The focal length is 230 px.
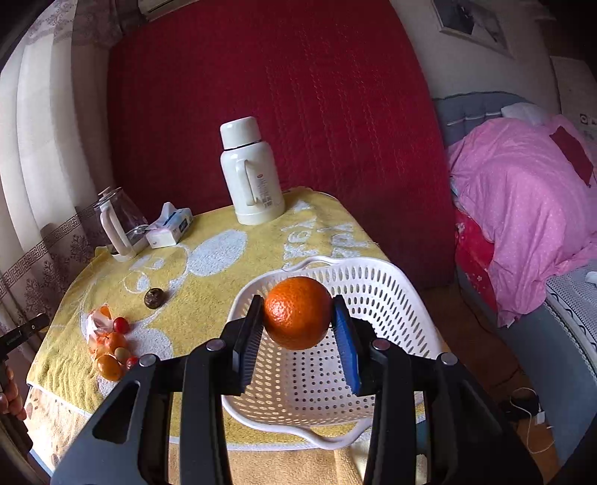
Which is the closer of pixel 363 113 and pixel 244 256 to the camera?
pixel 244 256

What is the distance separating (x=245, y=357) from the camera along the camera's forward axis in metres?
0.078

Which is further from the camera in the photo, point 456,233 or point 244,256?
point 456,233

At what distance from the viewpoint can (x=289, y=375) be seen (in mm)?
207

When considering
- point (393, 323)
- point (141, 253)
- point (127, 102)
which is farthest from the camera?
point (127, 102)

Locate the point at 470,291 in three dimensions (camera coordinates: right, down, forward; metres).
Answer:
(0.913, 0.246, 0.923)

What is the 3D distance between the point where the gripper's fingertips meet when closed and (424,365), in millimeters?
78

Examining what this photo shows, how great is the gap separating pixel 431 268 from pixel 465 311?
12.30 inches

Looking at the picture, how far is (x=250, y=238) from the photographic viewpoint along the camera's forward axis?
1.532 feet

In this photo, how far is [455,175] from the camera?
1.017 m

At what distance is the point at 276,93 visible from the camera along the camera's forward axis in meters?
0.887

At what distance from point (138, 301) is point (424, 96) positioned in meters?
1.392

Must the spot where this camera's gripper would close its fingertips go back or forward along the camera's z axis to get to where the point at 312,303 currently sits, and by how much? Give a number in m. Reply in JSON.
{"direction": "back", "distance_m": 0.021}

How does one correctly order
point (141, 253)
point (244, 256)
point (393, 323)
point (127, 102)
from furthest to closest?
1. point (127, 102)
2. point (141, 253)
3. point (244, 256)
4. point (393, 323)

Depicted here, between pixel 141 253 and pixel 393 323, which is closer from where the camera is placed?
pixel 393 323

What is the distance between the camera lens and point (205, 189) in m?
1.017

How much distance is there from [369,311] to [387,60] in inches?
48.01

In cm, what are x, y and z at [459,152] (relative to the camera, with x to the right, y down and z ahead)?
(96.9, -54.3, 101.8)

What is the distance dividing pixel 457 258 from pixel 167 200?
157.6 centimetres

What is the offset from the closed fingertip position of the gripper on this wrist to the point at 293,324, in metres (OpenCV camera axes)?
(-0.002, 0.001, -0.025)

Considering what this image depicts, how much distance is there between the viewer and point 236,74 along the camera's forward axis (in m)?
0.848

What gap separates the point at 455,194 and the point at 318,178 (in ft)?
2.594

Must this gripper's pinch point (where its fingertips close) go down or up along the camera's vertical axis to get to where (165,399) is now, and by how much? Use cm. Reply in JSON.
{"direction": "down", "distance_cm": 1.9}

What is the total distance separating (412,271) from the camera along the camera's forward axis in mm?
1098

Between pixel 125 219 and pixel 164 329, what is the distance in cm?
41.2

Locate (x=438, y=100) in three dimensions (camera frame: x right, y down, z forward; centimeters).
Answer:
(87.9, -89.2, 100.0)

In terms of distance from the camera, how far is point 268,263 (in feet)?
1.285
